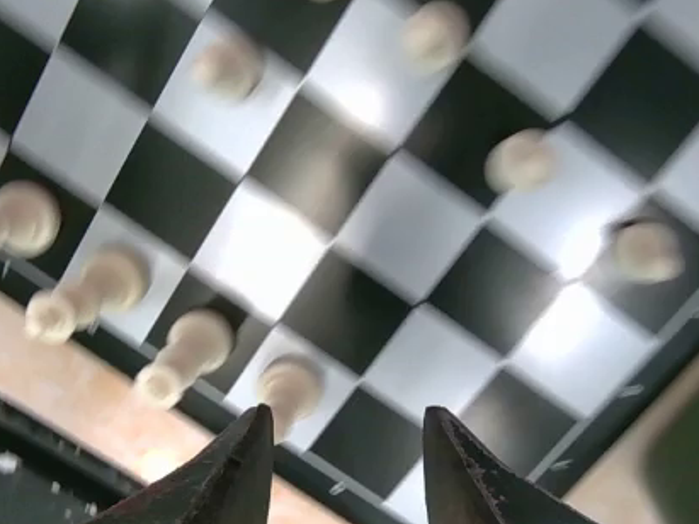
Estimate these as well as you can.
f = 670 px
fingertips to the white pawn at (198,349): 64 mm
